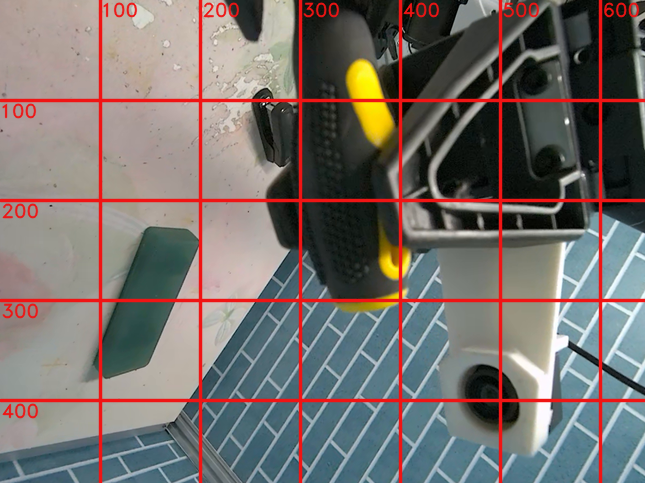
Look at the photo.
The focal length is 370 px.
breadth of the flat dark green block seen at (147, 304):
0.070m.
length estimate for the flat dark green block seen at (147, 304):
0.203m.
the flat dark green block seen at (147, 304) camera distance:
0.468m.
